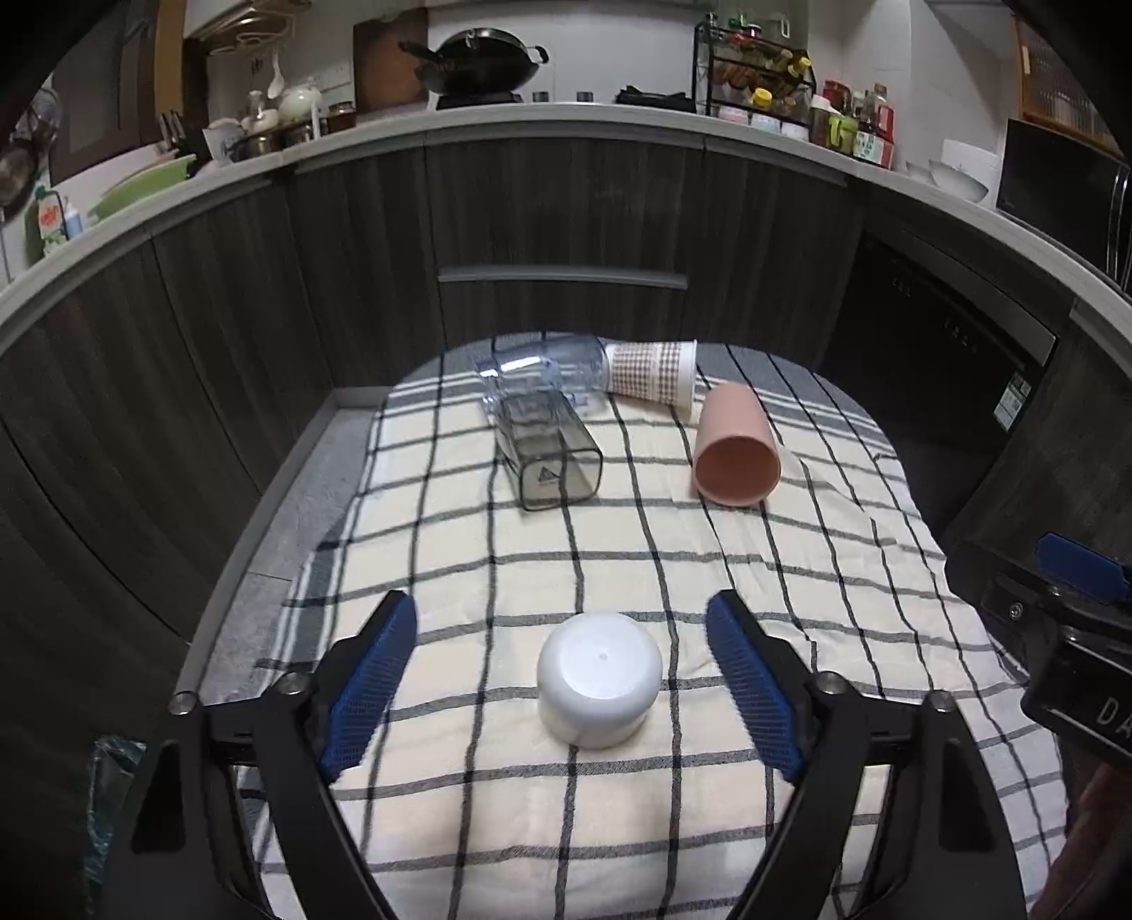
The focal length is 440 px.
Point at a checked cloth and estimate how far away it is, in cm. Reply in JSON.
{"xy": [469, 812], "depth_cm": 18.5}
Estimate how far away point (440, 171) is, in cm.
74.3
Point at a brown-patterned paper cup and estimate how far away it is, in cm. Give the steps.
Position in the image: (658, 371)
Endpoints: (651, 342), (652, 400)
Size in the image = √((652 − 651)² + (400 − 342)²) = 58 px
Real size ≈ 5.9 cm
Depth = focal length × real size ÷ size in the image = 440 × 5.9 ÷ 58 = 44.8 cm
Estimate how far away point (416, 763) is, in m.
0.204
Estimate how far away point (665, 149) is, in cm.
69.0
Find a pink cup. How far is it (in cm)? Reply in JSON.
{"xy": [736, 468], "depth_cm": 35.4}
